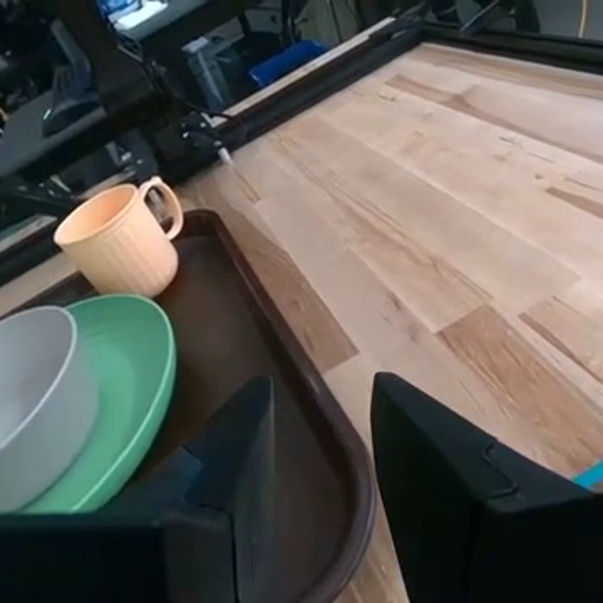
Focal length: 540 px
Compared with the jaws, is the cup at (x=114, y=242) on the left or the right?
From what I can see, left.
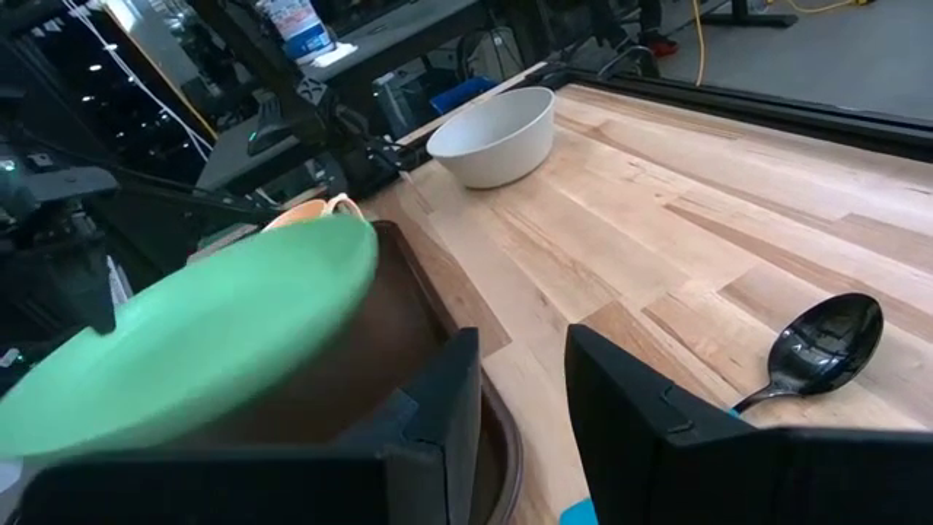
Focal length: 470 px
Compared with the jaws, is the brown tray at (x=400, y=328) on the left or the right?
From what I can see, left.
